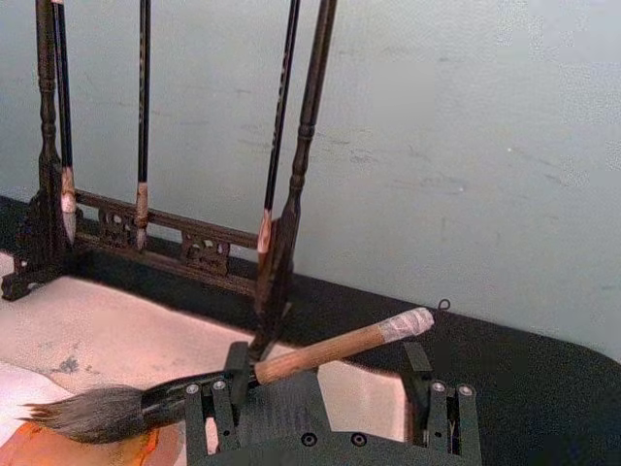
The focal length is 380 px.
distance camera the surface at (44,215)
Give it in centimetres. ~38 centimetres
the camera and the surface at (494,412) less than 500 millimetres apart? Yes
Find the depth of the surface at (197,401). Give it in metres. ~0.13 metres
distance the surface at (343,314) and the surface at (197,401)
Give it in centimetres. ~32 centimetres
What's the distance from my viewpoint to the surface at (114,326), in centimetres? ~36 centimetres
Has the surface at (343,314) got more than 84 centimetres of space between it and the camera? No
